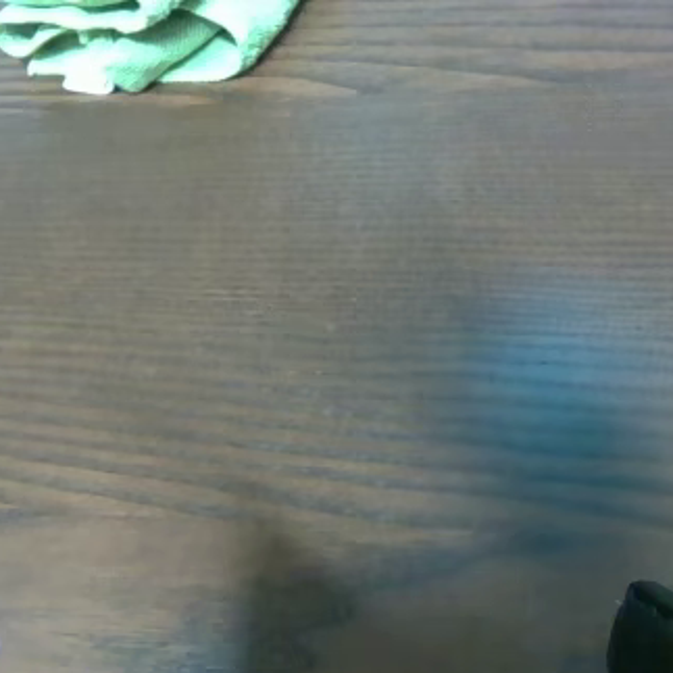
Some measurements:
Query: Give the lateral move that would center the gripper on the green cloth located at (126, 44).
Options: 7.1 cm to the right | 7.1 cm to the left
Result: 7.1 cm to the left
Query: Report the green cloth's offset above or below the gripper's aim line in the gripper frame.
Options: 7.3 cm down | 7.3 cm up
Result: 7.3 cm up
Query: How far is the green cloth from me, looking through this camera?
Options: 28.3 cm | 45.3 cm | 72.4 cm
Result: 28.3 cm
